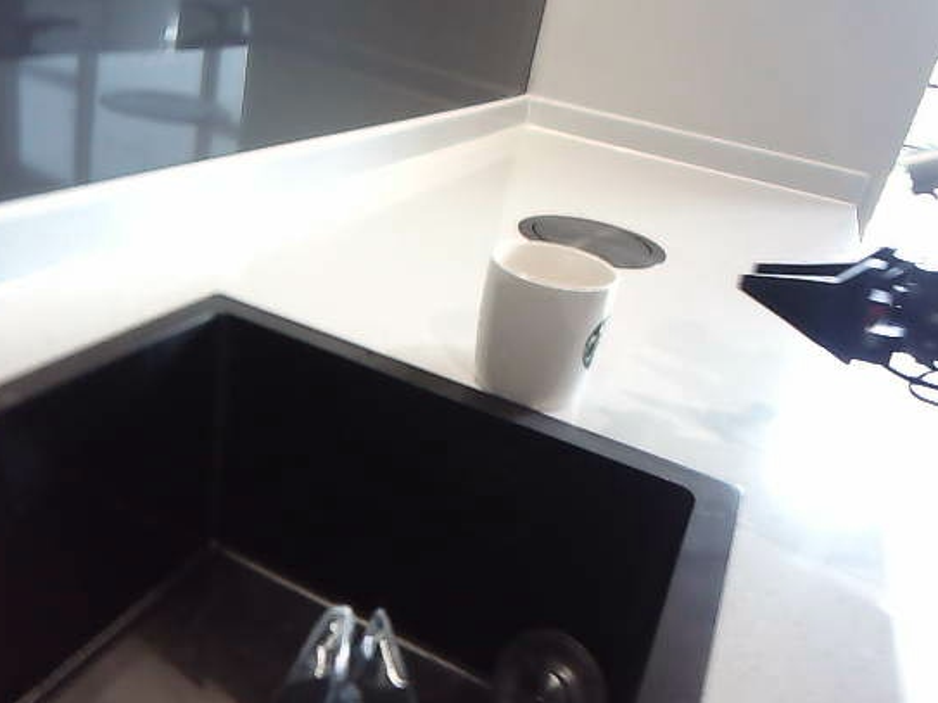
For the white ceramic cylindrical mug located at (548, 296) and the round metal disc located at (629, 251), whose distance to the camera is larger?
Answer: Probably the round metal disc.
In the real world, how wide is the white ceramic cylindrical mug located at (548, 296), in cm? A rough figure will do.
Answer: Probably around 8 centimeters.
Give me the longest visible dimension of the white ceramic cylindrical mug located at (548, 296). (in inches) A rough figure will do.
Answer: It comes to about 5 inches.
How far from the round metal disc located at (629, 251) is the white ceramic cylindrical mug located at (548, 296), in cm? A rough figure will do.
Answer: Looks like 41 centimeters.
